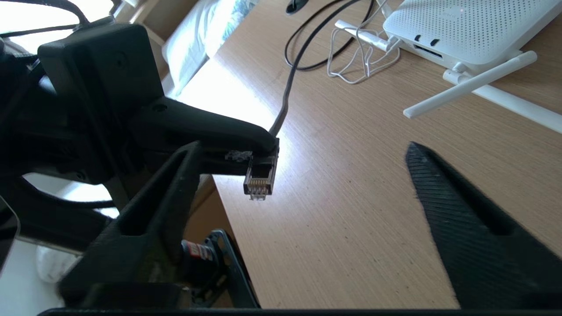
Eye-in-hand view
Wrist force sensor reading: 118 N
Prompt: Check whether the distance from the camera to the spot at column 376, row 113 exceeds 100 cm. Answer yes or no.
Response: no

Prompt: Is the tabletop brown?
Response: Yes, the tabletop is brown.

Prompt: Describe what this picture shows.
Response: A black robot arm on the left has a cable with a clear plug at its tip, over a wooden table with a white router in the upper right.

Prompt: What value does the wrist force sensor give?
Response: 118 N

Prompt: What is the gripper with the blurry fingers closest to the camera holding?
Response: Nothing that can be seen.

Prompt: For this image, determine the depth of the router located at column 473, row 26. A rough figure will do. Answer in a sentence.
Response: The range from the camera to the router located at column 473, row 26 is 34 cm.

Prompt: How far away from the viewer does the spot at column 537, row 151 sit? A rough figure will do. Answer in a sentence.
Response: The distance from the camera to the spot at column 537, row 151 is 27 cm.

Prompt: Quick one: depth of the spot at column 123, row 72? A rough figure will do. Answer in a sentence.
Response: The spot at column 123, row 72 sits 16 cm from the camera.

